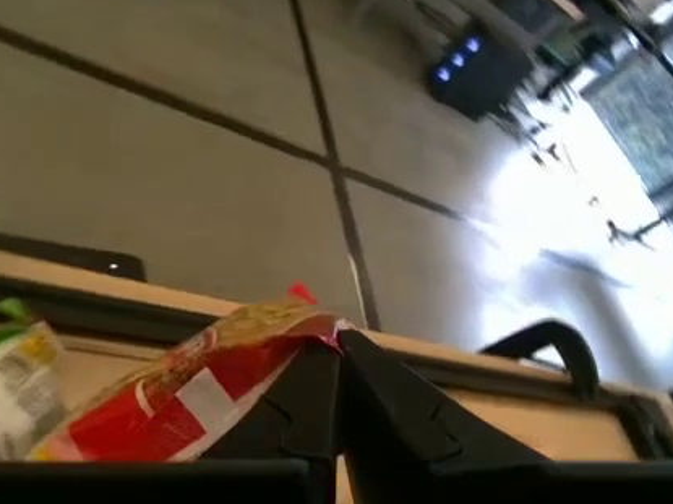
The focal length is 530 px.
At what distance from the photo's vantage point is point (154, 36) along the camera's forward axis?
80.93 inches

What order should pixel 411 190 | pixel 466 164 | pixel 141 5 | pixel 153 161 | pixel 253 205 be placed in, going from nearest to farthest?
pixel 153 161 → pixel 253 205 → pixel 141 5 → pixel 411 190 → pixel 466 164

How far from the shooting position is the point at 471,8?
11.219ft

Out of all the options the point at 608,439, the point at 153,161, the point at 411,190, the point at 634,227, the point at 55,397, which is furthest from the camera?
the point at 634,227

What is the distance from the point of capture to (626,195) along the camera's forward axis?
13.982 feet

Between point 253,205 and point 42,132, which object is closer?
point 42,132

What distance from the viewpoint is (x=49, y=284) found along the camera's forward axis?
0.28m

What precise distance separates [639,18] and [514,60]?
3.653 ft

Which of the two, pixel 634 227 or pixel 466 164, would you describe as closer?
pixel 466 164

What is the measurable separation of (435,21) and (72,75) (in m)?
3.03

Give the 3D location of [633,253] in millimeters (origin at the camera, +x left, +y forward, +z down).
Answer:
(-2162, 4019, 16)

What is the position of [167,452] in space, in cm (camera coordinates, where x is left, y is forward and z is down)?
(3.5, 10.5, 4.2)

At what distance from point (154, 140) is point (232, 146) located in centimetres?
32.1

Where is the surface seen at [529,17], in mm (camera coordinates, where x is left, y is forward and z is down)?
(-1232, 3514, -1514)

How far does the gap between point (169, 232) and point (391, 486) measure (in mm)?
1566

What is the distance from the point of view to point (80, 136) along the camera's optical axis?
1.53 meters

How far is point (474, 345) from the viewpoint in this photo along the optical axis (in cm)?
221.0

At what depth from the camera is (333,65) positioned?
9.562 ft

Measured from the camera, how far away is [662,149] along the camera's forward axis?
13.697ft

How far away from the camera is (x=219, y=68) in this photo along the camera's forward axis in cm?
220.8

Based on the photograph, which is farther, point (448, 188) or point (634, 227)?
point (634, 227)

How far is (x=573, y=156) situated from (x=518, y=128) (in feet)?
1.63

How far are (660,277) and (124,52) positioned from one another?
391.3 centimetres
